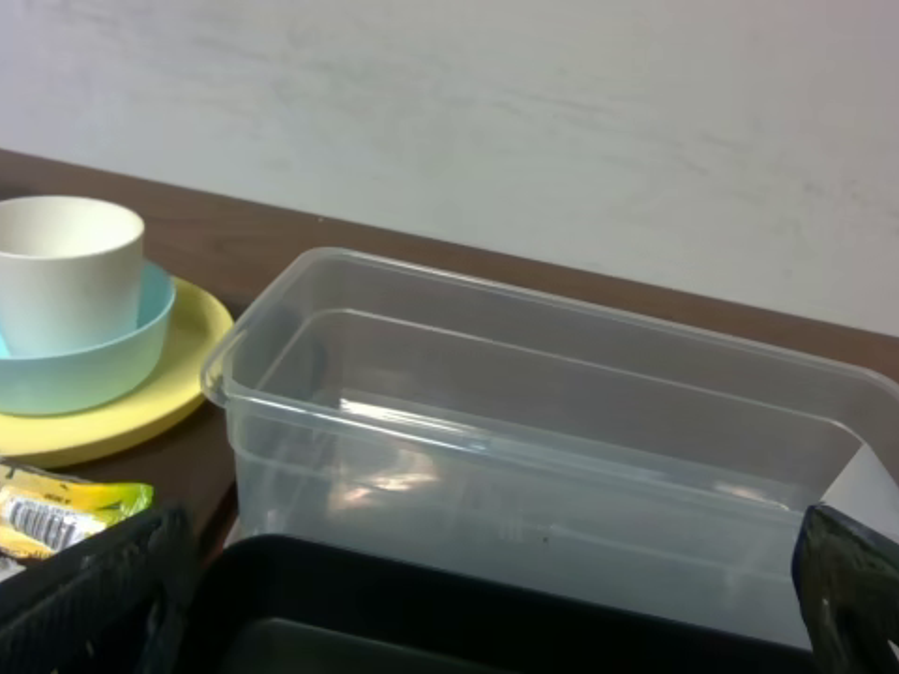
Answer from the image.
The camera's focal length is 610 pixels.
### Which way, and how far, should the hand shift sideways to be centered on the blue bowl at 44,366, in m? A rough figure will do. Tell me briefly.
About 0.21 m left, I think.

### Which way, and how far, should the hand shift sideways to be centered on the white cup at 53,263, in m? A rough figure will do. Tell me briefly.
About 0.20 m left, I think.

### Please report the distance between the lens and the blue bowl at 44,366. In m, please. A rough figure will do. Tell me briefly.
Maybe 0.28 m.

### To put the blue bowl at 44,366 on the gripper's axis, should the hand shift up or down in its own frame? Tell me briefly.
The gripper should go down.

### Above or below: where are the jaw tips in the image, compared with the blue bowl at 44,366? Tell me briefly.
In the image, the jaw tips are below the blue bowl at 44,366.

